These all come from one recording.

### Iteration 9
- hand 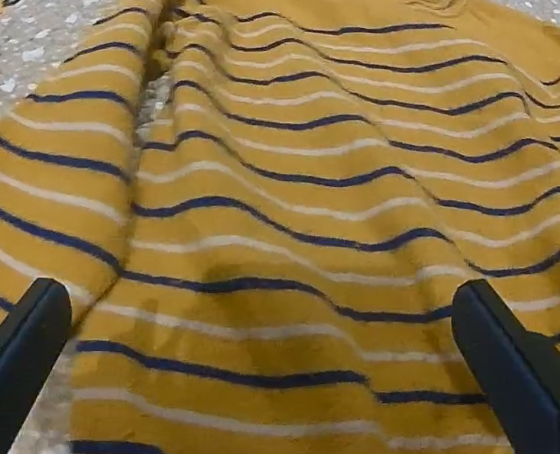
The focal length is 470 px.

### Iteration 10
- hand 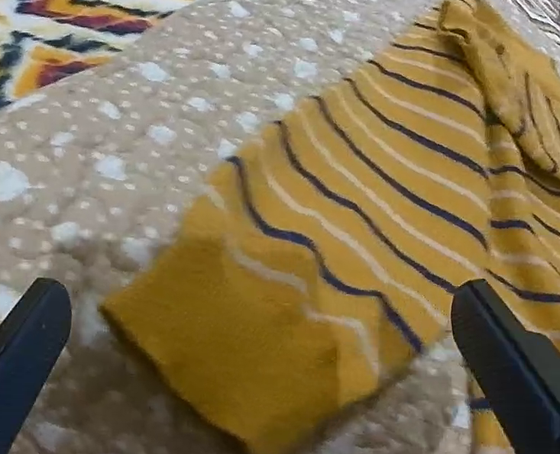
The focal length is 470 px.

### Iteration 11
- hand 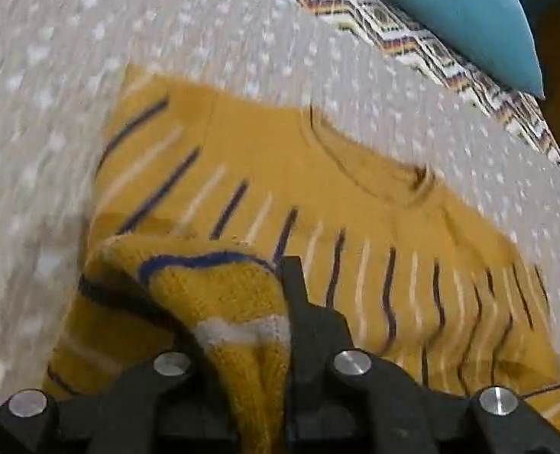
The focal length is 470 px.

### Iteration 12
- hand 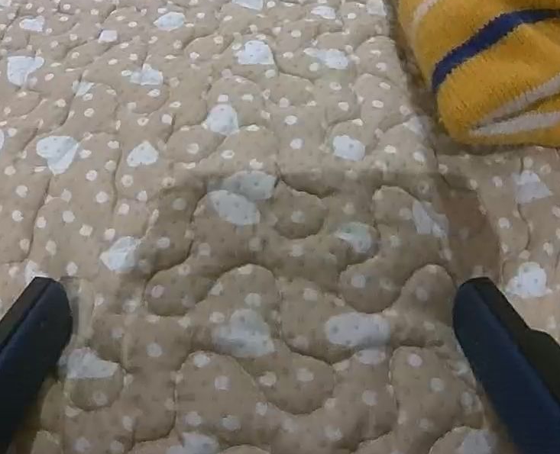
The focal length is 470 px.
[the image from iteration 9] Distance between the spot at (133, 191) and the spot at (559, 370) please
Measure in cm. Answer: Roughly 20.2 cm
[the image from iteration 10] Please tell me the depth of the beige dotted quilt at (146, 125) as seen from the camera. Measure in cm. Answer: Roughly 18.7 cm
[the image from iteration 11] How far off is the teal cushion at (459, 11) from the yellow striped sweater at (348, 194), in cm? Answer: Roughly 54.0 cm
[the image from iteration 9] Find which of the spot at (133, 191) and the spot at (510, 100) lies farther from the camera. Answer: The spot at (510, 100)
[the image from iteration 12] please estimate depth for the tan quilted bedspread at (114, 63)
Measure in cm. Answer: Roughly 14.8 cm
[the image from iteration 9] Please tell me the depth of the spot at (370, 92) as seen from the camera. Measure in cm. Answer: Roughly 30.1 cm
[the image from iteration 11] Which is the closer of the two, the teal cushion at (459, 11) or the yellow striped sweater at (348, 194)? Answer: The yellow striped sweater
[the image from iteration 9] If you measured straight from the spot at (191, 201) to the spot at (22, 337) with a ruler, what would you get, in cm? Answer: Roughly 13.7 cm
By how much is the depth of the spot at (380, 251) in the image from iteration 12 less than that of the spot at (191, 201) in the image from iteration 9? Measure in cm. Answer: 10.2 cm
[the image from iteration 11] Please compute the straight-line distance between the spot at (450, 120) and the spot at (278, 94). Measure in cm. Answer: Roughly 27.0 cm
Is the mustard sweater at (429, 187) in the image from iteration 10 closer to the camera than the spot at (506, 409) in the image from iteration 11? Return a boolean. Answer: False
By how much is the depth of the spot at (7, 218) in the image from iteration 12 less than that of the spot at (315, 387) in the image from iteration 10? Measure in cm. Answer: 2.2 cm
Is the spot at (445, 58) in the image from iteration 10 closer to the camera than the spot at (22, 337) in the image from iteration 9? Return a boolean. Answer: False
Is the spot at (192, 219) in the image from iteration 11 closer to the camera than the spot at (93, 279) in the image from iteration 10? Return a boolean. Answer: False
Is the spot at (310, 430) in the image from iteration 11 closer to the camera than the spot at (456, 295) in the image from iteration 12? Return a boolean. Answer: True
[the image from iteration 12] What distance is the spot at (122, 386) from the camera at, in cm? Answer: Roughly 9.6 cm
